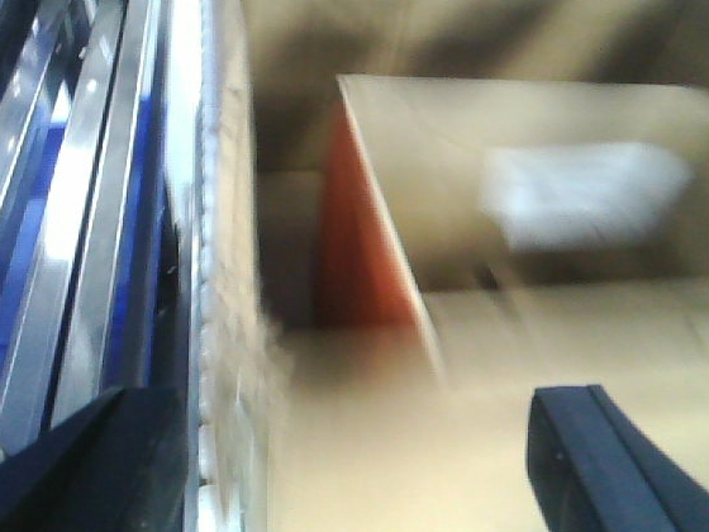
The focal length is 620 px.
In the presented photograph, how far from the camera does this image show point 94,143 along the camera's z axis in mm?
522

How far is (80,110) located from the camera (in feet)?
1.826

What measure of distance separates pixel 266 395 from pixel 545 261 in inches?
13.62

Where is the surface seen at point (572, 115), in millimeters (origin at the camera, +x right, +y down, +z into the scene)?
(129, -89, 369)

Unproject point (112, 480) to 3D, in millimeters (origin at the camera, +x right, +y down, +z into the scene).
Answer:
(-33, 29, 85)

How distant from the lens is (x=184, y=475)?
111 mm

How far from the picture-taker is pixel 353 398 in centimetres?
18.0

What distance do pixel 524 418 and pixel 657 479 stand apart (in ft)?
0.343

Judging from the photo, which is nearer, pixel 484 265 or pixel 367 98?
pixel 367 98

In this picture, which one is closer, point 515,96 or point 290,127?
point 515,96

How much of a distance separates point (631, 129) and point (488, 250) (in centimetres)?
11.7

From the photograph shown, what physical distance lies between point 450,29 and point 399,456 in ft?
1.118

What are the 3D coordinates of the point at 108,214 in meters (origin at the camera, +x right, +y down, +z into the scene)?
(-0.185, -0.039, 0.470)

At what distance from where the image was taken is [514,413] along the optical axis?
0.185 meters

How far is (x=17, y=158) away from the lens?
503 millimetres

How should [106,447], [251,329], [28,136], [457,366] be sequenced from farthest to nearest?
[28,136], [457,366], [251,329], [106,447]

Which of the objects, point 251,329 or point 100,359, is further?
point 100,359

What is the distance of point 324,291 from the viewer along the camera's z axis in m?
0.390

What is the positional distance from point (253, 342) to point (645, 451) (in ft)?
0.278

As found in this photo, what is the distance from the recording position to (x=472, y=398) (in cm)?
18.2

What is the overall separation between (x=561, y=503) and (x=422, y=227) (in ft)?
1.046

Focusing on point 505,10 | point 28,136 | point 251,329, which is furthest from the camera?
point 28,136

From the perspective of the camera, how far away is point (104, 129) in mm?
532
